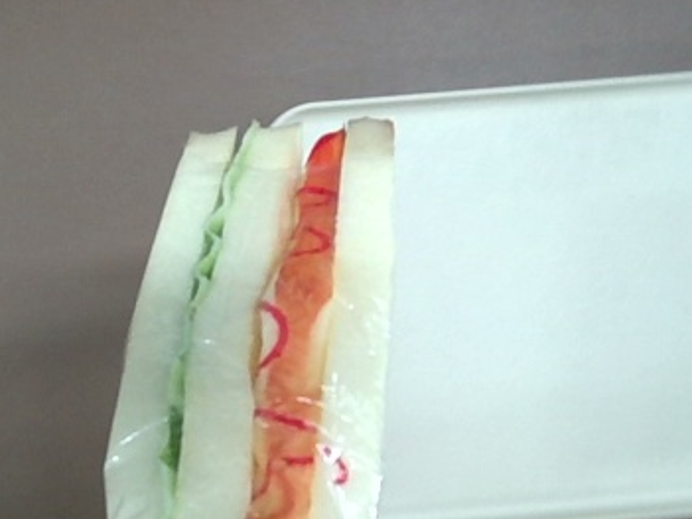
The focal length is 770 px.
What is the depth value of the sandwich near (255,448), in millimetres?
~127 millimetres
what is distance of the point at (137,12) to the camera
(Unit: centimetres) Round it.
~44 centimetres
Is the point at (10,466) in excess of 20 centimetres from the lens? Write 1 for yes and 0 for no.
1
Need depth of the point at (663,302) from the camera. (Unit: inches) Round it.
~19 inches
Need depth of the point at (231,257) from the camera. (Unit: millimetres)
~157 millimetres
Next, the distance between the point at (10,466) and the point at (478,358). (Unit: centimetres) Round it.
~30 centimetres
